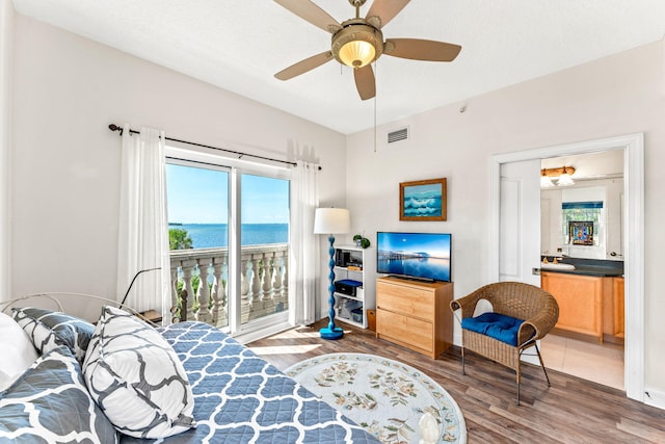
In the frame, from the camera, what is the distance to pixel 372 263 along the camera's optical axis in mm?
3695

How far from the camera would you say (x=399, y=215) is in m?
3.65

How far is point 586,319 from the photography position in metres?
3.26

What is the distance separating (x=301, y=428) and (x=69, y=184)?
2301mm

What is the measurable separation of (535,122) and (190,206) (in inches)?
137

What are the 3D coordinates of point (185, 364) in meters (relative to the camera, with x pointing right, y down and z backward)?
(-0.78, 0.76, -1.50)

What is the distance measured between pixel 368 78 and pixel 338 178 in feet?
7.96

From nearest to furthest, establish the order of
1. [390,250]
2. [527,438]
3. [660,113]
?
[527,438]
[660,113]
[390,250]

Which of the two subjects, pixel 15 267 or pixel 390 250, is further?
pixel 390 250

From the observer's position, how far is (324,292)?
4020mm

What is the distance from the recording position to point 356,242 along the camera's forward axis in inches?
152

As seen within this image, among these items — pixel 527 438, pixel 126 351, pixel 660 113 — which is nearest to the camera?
pixel 126 351

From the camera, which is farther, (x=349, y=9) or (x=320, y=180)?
(x=320, y=180)

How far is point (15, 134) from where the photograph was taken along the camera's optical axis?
1.85 metres

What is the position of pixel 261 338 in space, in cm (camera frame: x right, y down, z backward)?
(-83, 136, -329)

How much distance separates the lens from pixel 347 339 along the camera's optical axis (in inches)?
131

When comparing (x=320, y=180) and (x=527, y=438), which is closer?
(x=527, y=438)

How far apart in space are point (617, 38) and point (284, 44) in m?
2.51

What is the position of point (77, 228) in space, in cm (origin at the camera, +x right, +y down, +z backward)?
(-187, 5, -207)

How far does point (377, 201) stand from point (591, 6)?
260 cm

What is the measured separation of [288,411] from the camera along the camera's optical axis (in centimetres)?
115

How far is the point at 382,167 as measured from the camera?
386cm

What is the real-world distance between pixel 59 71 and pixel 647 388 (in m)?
4.95
